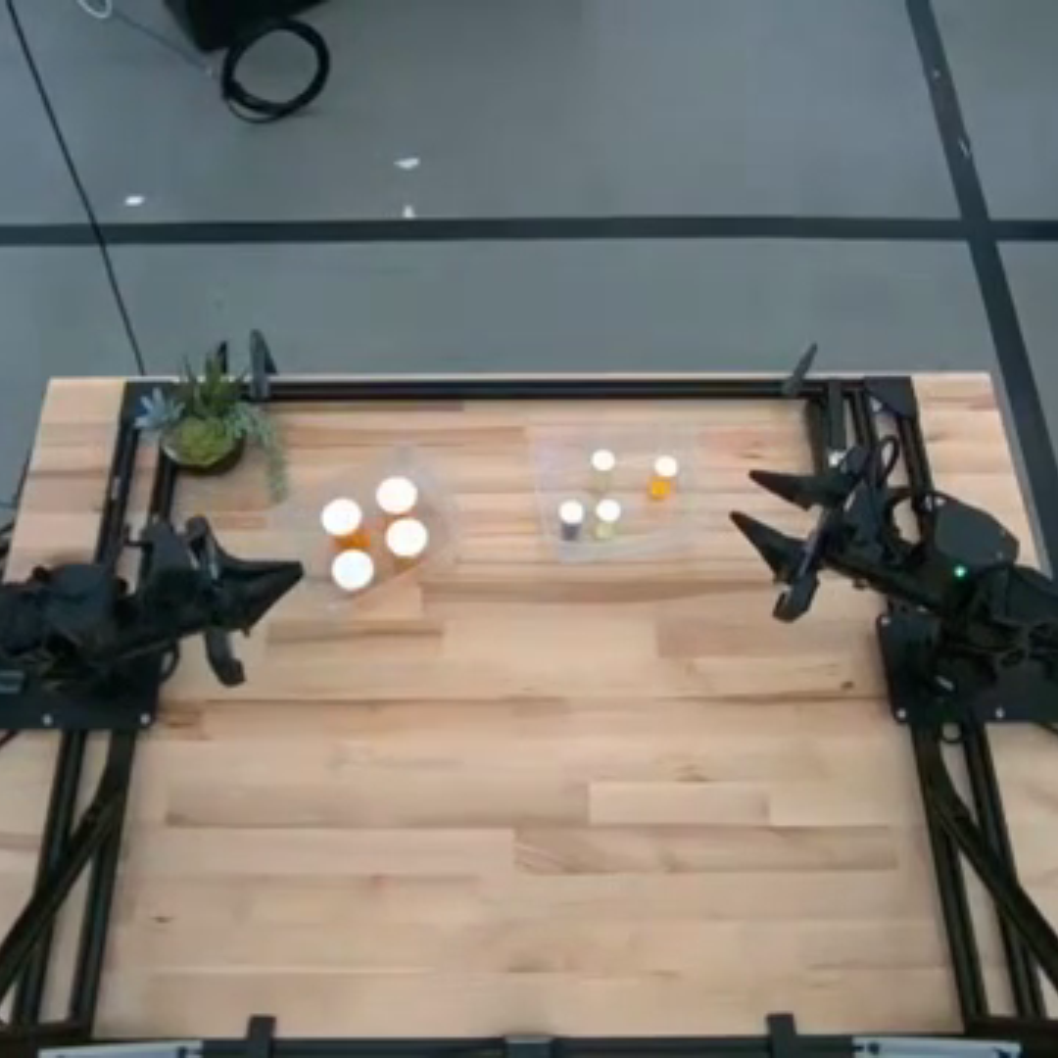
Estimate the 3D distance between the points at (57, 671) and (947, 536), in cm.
82.3
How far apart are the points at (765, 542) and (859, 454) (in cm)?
12.4
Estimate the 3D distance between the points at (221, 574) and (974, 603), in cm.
69.0
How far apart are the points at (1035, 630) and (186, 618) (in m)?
0.775
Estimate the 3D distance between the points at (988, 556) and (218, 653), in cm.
66.1
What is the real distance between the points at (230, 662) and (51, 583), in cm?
16.2
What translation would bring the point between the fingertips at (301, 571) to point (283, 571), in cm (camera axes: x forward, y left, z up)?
-0.1, 1.7, 0.0
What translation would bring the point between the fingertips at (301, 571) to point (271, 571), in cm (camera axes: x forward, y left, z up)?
-0.4, 2.7, 0.0
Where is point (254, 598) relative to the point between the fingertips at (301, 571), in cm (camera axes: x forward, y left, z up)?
-2.1, 4.0, -2.4
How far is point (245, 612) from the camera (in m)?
0.890
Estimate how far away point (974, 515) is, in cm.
80.0
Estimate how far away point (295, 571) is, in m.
0.897
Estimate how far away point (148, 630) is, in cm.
85.5
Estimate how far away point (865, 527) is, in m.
0.815
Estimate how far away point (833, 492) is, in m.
0.897
